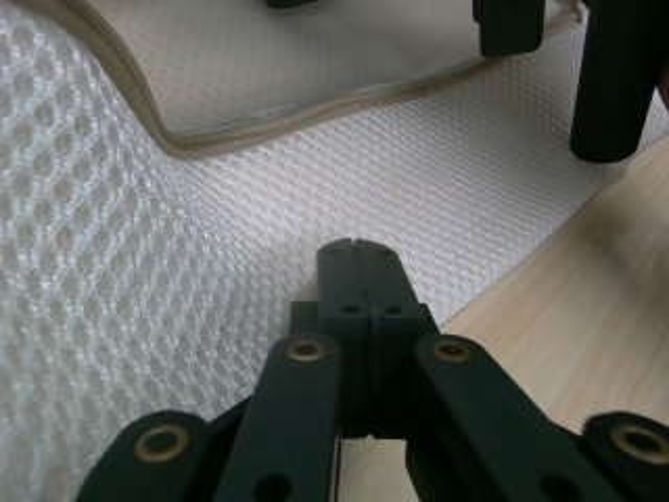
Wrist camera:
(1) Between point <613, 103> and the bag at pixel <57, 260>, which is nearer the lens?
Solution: The bag at pixel <57, 260> and point <613, 103> differ in depth, and the closer of them is the bag at pixel <57, 260>.
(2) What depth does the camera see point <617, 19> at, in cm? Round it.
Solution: Seen from the camera, point <617, 19> lies at a depth of 15 cm.
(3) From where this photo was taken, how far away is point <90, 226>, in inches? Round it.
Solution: Point <90, 226> sits 3 in from the camera.
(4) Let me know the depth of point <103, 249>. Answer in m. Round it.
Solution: The camera is separated from point <103, 249> by 0.08 m.
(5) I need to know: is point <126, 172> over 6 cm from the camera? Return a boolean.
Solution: true
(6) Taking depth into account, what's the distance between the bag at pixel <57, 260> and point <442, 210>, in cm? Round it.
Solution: A straight line from the bag at pixel <57, 260> to point <442, 210> would be 11 cm long.
